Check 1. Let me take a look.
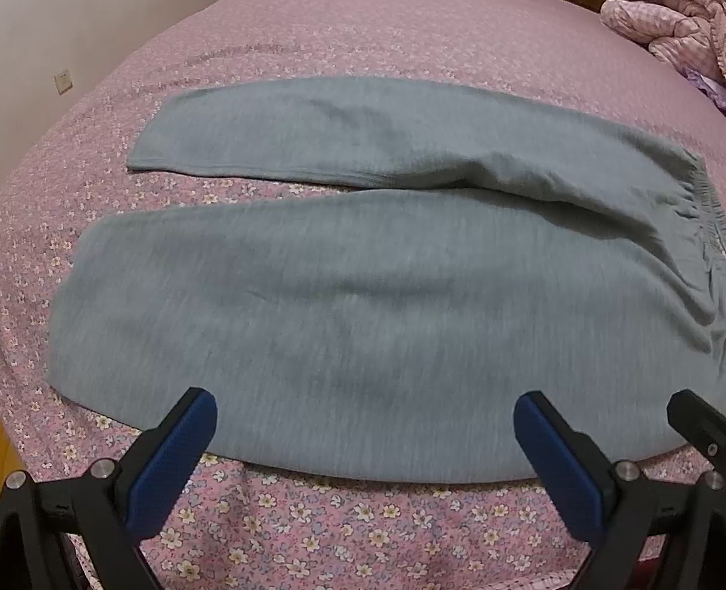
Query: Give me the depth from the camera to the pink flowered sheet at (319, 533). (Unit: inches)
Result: 5.6 in.
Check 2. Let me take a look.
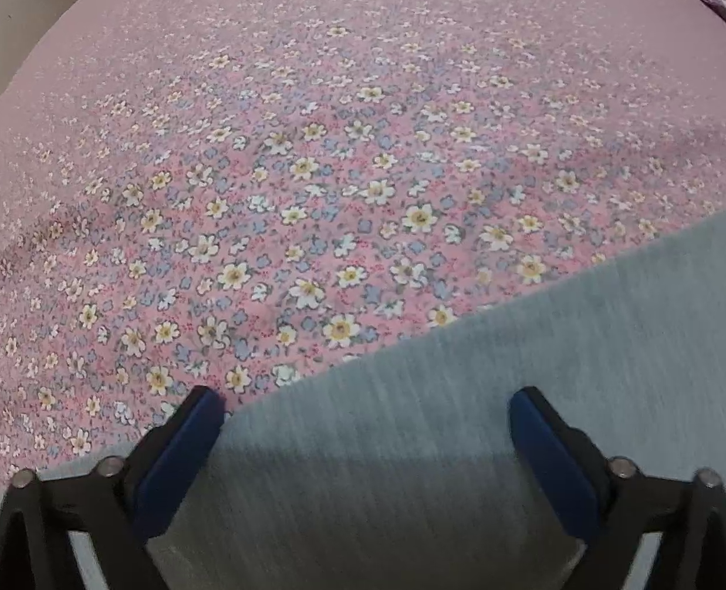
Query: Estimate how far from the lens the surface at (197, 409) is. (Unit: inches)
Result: 4.0 in.
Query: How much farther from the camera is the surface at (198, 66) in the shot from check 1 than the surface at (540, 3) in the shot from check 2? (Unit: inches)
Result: 5.2 in.
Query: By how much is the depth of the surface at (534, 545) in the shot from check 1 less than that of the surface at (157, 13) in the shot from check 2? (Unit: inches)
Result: 4.3 in.
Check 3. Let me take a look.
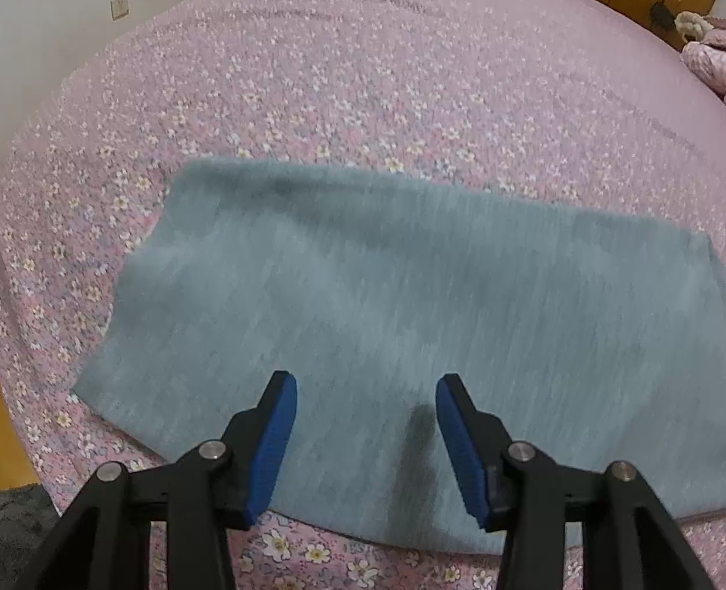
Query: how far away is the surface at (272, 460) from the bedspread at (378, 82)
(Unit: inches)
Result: 9.1 in.
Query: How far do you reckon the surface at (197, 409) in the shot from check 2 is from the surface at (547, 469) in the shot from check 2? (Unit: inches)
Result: 4.3 in.
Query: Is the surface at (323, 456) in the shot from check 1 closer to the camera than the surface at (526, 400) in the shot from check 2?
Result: No.
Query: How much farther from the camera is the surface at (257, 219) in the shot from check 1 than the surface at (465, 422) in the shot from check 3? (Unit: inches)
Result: 5.2 in.
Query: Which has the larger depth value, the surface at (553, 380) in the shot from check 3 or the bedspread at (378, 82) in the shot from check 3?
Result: The bedspread at (378, 82) in the shot from check 3.
